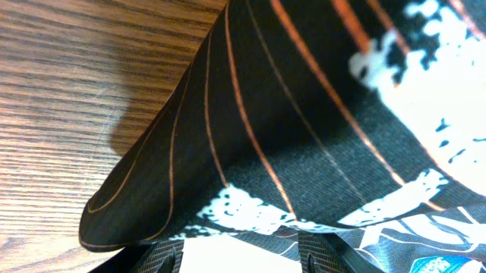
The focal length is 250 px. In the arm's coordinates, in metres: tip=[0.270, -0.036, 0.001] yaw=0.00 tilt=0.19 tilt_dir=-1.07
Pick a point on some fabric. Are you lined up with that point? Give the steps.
Fabric: at (260, 118)
Going straight down, the gripper lands at: (239, 199)
Error right in the picture ≈ 0.003 m
Error up in the picture ≈ 0.054 m
Picture right, in the arm's axes = (cos(yaw), sin(yaw)) = (cos(0.00), sin(0.00)) = (1.000, 0.000)
Picture up, in the arm's axes = (-sin(yaw), cos(yaw)) = (0.000, 1.000)
Move = error right * picture right + error up * picture up = 0.003 * (1.000, 0.000) + 0.054 * (0.000, 1.000) = (0.003, 0.054) m
Target = tip + move = (0.270, -0.036) + (0.003, 0.054) = (0.273, 0.018) m
Length of the move = sqrt(0.003^2 + 0.054^2) = 0.054 m
Lined up (within 0.02 m)? 0.054 >= 0.02, so no
